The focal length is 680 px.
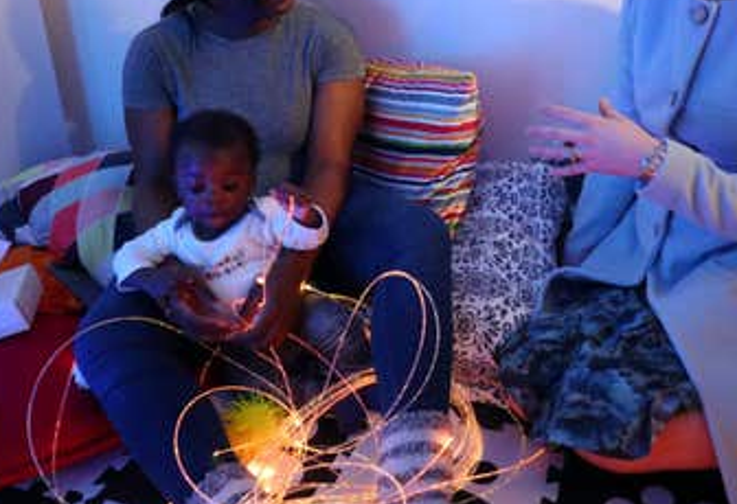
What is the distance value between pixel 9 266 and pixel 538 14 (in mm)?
1521

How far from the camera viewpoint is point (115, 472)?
1.50m

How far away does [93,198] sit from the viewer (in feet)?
6.29

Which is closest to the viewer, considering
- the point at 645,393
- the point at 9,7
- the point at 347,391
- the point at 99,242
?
the point at 645,393

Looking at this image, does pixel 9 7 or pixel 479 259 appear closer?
pixel 479 259

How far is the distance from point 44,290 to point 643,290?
1361 mm

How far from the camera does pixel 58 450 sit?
1456mm

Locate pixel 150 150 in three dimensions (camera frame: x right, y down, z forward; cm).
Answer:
(-50, -25, 167)

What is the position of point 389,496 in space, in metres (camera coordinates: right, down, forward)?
(0.04, 0.41, 1.18)

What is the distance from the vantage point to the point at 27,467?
1446 millimetres

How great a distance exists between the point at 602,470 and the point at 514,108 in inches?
43.6

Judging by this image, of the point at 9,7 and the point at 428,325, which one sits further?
the point at 9,7

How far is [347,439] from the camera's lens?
146cm

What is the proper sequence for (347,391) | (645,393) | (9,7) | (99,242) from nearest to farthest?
(645,393) < (347,391) < (99,242) < (9,7)

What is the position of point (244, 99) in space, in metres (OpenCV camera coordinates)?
(-0.28, -0.36, 1.60)

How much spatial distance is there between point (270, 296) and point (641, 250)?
0.76 meters

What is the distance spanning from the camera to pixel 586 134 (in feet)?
3.51

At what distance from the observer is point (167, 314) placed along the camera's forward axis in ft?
4.59

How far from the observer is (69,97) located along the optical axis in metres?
2.62

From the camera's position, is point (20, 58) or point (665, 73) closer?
point (665, 73)

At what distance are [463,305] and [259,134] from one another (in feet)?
2.04

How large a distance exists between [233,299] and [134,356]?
0.23 meters

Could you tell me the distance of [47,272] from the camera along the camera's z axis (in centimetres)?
178
